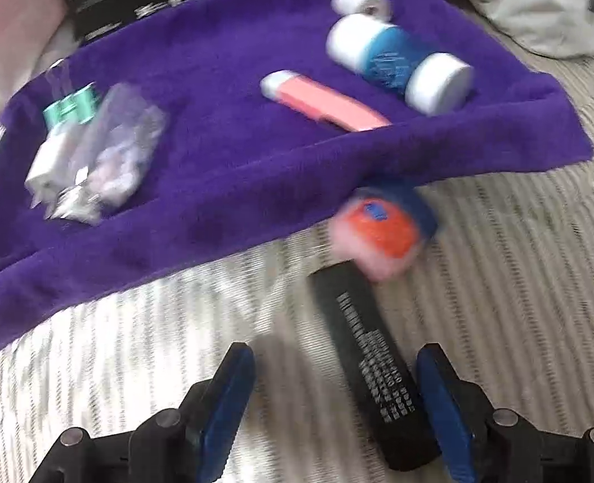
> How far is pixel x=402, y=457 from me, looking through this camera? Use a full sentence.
Measured from the camera, pixel x=402, y=457 is 3.7 inches away.
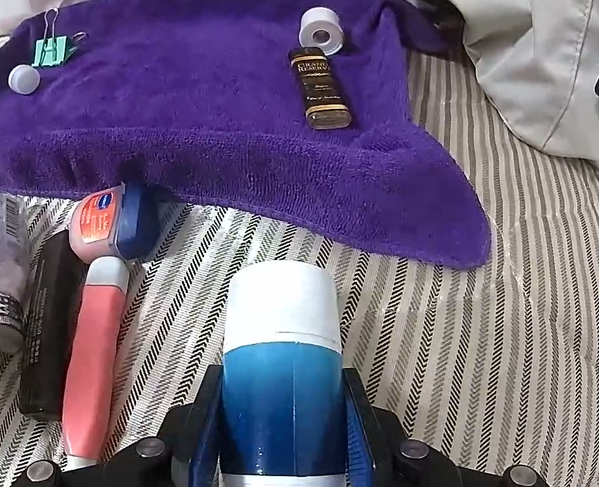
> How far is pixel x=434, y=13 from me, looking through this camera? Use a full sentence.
Measured from the camera, pixel x=434, y=13 is 9.4 inches away.
